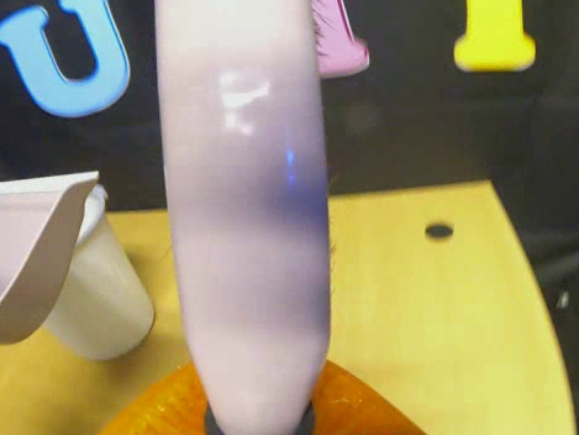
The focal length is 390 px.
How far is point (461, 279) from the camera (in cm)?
52.6
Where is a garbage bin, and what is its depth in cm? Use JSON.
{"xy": [100, 292], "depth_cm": 48.1}
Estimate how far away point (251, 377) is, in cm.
8.2
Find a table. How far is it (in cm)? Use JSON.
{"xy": [445, 325], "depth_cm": 46.4}
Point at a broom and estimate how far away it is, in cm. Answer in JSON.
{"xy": [240, 202], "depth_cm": 7.8}
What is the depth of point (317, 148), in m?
0.083
